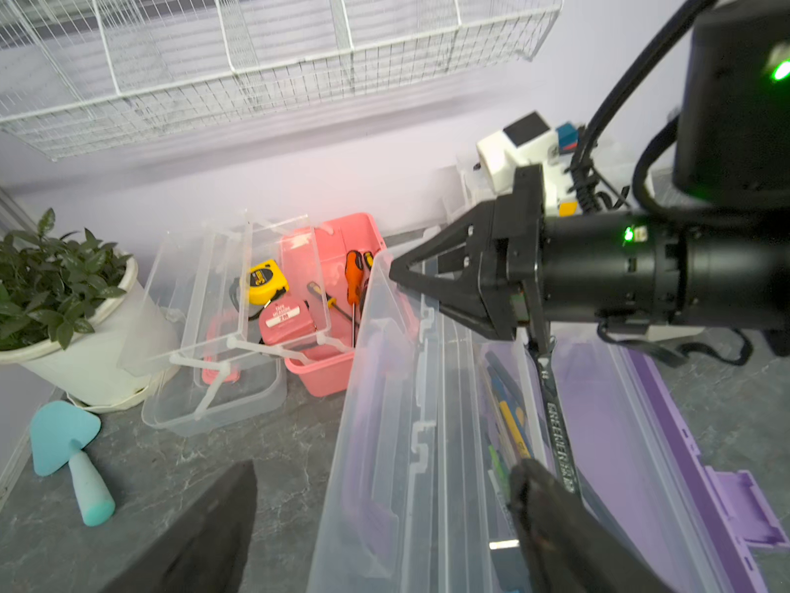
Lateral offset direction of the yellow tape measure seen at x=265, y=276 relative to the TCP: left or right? left
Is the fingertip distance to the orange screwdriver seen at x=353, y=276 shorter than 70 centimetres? Yep
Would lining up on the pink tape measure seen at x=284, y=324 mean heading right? Nope
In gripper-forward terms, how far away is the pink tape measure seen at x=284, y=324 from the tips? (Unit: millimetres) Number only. 261
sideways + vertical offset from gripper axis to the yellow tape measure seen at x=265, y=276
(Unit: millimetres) 146 left, 91 down
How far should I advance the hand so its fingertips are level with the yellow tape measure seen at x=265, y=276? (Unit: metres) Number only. 0.335
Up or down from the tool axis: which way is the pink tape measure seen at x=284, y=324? down
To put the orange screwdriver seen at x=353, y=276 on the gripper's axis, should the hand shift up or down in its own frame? down
